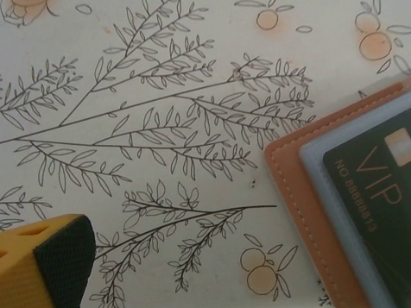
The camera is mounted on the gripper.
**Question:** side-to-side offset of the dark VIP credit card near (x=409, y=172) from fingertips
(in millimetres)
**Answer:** Looks like 51mm right.

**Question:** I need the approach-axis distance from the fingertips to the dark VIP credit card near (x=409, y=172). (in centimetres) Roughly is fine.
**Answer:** That'd be 2cm.

